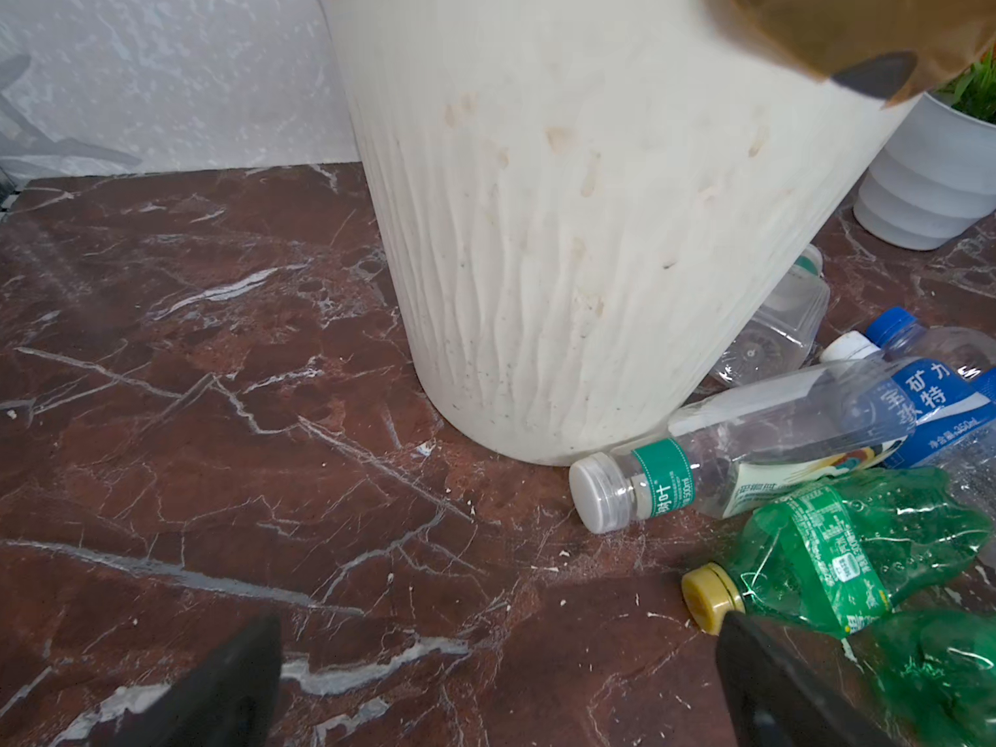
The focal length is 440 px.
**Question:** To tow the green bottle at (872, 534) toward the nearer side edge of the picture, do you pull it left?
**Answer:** No

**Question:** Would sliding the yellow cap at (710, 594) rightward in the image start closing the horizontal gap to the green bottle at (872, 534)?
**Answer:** Yes

